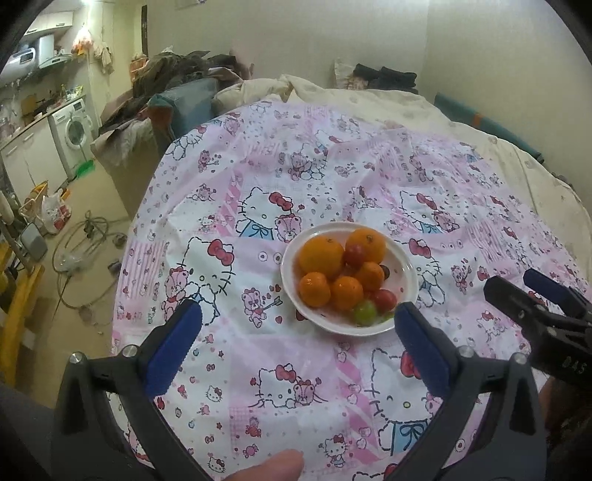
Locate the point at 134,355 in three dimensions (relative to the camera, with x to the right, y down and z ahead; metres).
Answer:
(-0.059, 0.042, 0.058)

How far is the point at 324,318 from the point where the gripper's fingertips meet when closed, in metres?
0.152

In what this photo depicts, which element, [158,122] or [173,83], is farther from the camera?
[173,83]

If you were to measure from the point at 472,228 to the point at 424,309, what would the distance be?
24.9 cm

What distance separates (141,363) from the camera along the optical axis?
56 mm

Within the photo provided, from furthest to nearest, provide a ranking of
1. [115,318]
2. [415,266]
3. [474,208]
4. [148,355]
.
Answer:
[474,208] → [415,266] → [115,318] → [148,355]

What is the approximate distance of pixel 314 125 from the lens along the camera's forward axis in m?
0.643

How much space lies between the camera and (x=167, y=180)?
377 mm

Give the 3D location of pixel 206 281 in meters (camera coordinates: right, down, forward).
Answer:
(-0.119, 0.058, 0.279)

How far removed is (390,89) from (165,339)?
5.397ft

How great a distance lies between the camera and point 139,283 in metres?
0.285

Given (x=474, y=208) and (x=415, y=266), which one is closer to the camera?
(x=415, y=266)

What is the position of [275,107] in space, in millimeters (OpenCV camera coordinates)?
(-74, -442, 684)

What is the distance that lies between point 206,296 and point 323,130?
1.927 ft

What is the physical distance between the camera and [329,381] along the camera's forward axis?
8.40 inches

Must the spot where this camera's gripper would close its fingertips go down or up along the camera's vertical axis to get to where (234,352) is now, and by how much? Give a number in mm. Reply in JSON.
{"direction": "down", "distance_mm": 90}

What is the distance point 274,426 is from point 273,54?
167.8 centimetres

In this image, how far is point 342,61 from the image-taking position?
4.040ft

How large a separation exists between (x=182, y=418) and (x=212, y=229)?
265 millimetres

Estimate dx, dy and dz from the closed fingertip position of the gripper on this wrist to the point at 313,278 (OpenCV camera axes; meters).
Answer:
(0.020, 0.014, 0.142)

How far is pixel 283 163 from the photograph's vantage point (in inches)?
18.71

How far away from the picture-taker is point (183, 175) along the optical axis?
0.405 metres

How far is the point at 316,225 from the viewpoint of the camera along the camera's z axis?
38.7cm

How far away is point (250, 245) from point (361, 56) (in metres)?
1.662

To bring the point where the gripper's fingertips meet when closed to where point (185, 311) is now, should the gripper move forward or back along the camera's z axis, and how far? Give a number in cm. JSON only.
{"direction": "back", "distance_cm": 3.8}

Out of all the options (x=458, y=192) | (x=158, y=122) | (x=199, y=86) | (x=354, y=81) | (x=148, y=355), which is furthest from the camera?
(x=354, y=81)

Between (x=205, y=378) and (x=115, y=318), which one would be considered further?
(x=115, y=318)
